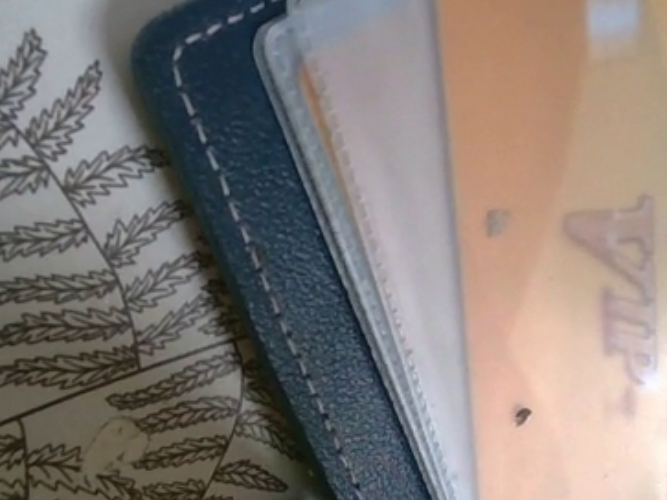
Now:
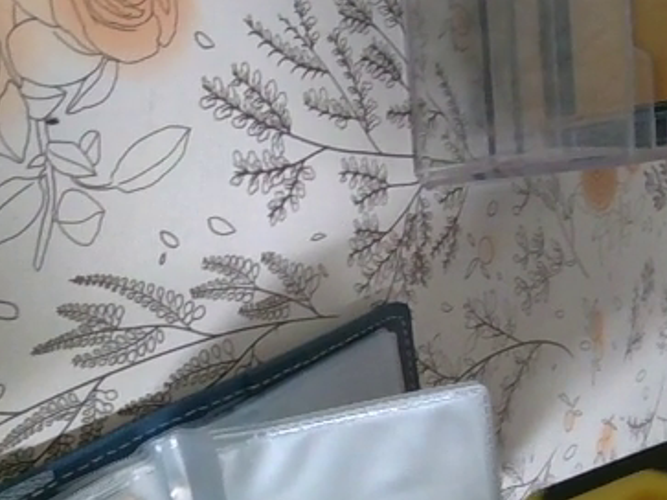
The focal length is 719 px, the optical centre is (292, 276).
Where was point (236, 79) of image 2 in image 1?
out of view
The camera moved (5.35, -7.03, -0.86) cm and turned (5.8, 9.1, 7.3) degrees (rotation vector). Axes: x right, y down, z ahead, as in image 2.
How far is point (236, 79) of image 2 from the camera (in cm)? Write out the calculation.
Match in image 1: out of view, so can't triangulate
Depth by eye ≈ 14.8 cm
